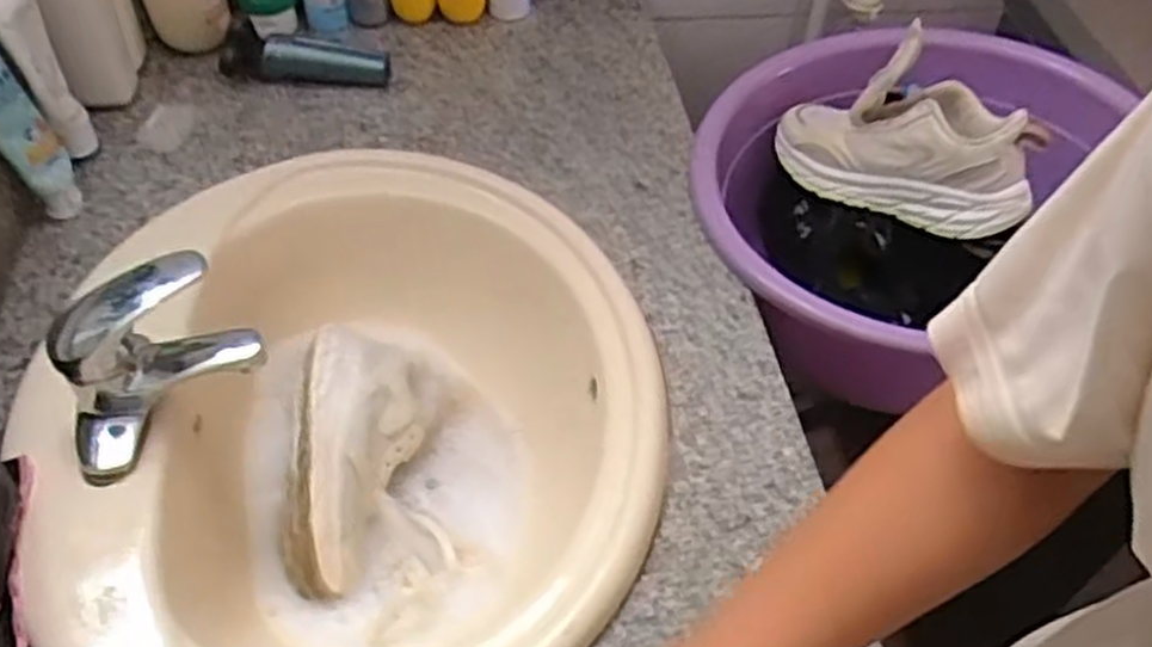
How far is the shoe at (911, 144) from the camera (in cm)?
84.9
